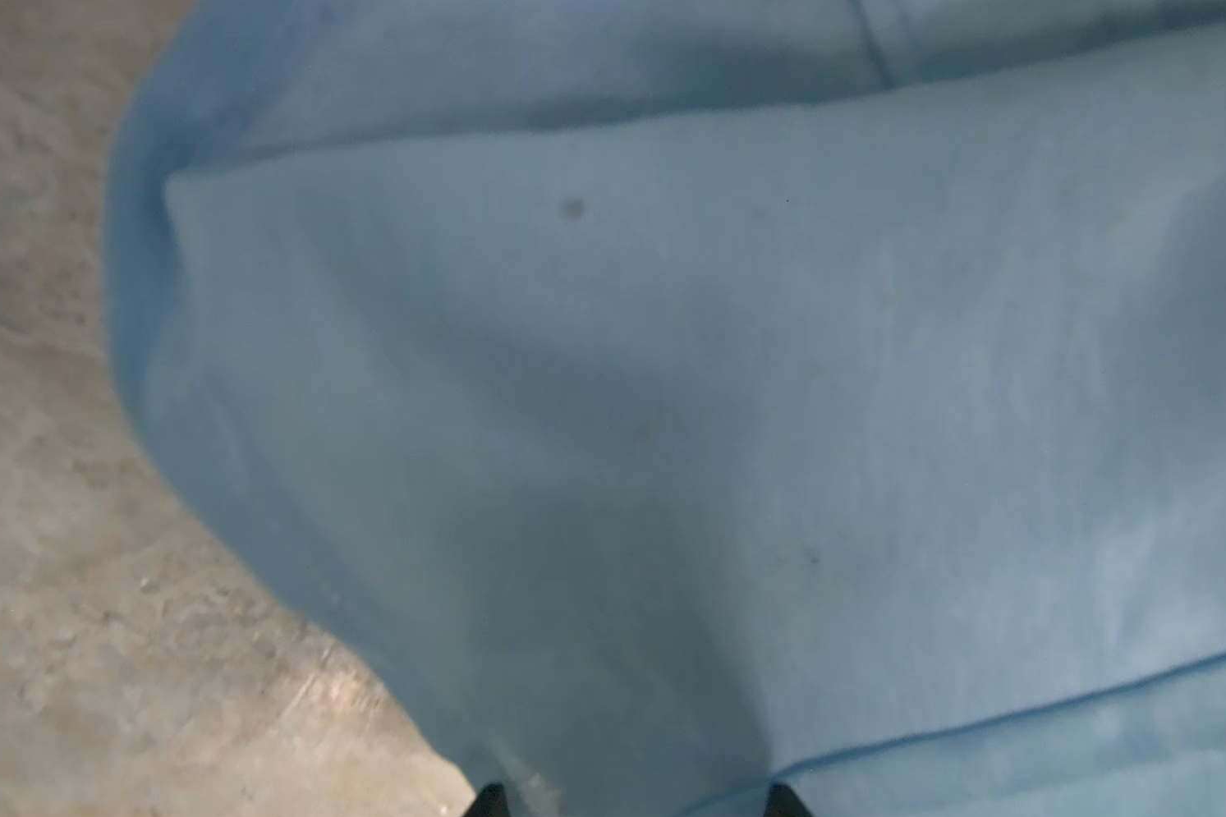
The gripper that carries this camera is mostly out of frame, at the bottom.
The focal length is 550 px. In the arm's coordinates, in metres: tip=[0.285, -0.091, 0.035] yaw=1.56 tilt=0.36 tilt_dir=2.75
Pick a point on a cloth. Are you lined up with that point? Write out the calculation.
Cloth: at (802, 384)
Going straight down, the gripper lands at: (610, 714)
Error right in the picture ≈ 0.027 m
Error up in the picture ≈ 0.066 m
Picture right, in the arm's axes = (cos(yaw), sin(yaw)) = (cos(1.56), sin(1.56)) = (0.011, 1.000)
Picture up, in the arm's axes = (-sin(yaw), cos(yaw)) = (-1.000, 0.011)
Move = error right · picture right + error up · picture up = 0.027 · (0.011, 1.000) + 0.066 · (-1.000, 0.011) = (-0.066, 0.028) m
Target = tip + move = (0.285, -0.091) + (-0.066, 0.028) = (0.219, -0.063) m
Distance to move = √((-0.066)² + 0.028²) = 0.072 m
Lined up (within 0.02 m)? 0.072 ≥ 0.02, so no
